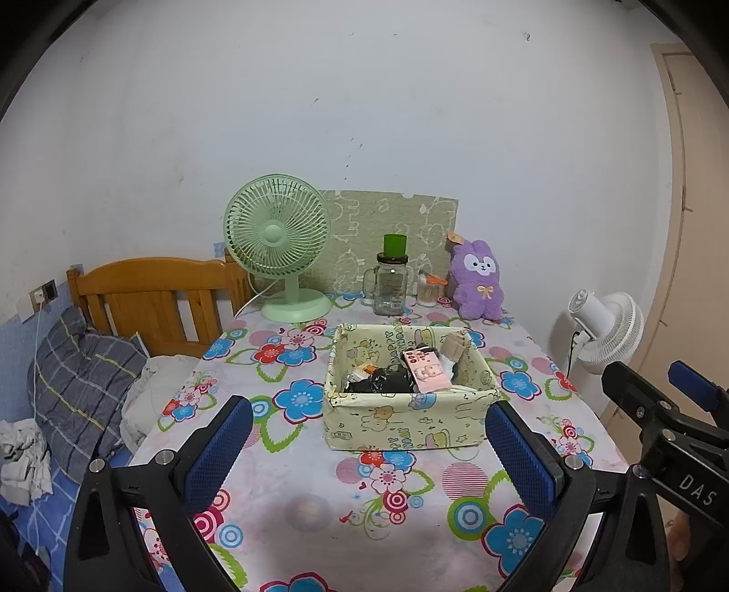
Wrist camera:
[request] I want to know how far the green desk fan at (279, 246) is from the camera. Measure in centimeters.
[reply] about 50.0 cm
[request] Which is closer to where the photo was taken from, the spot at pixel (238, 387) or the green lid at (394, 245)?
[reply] the spot at pixel (238, 387)
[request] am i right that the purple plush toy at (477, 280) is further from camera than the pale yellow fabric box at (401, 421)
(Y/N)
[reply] Y
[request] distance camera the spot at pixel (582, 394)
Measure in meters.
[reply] about 1.031 m
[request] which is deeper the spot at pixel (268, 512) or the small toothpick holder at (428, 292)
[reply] the small toothpick holder at (428, 292)
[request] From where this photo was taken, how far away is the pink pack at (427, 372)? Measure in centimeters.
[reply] about 33.7 cm
